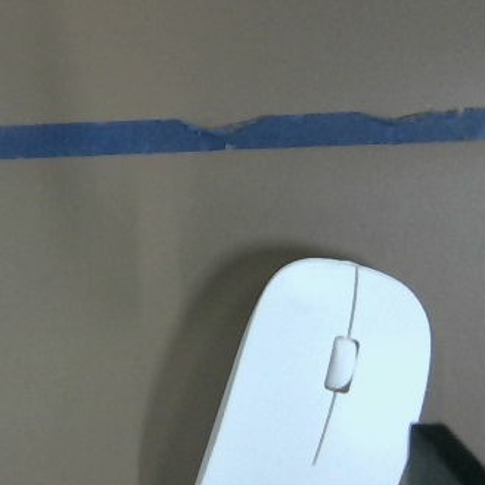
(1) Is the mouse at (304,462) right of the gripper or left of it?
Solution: right
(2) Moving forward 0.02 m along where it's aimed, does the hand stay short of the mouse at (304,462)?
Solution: Yes
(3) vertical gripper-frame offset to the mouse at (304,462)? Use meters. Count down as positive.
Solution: 0.022
